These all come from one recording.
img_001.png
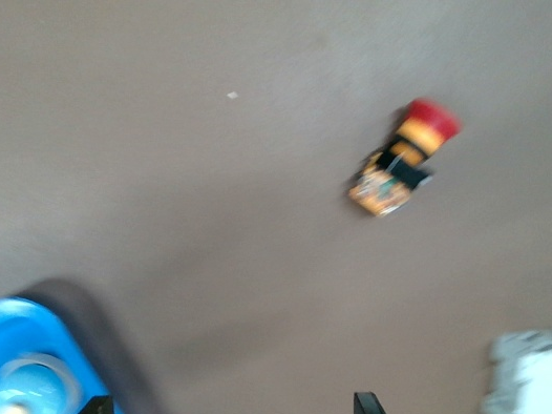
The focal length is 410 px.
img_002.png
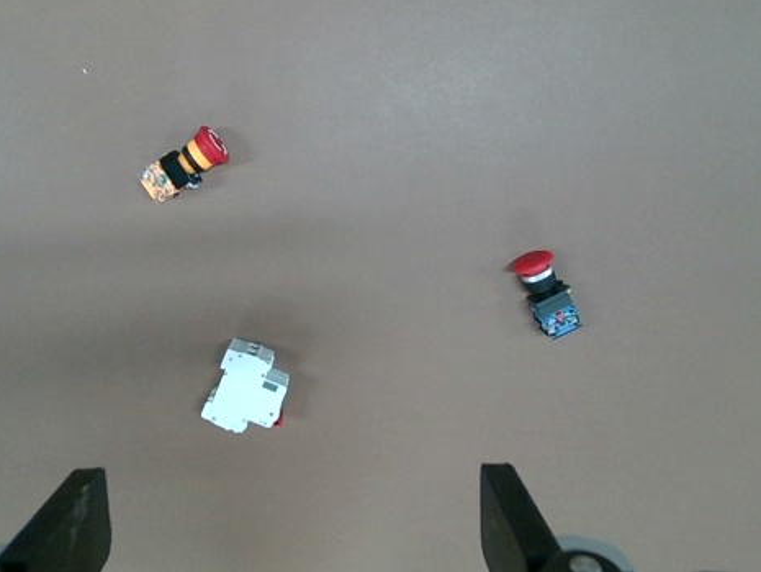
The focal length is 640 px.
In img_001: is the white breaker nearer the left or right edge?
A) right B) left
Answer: A
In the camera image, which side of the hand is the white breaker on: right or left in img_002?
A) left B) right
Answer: A
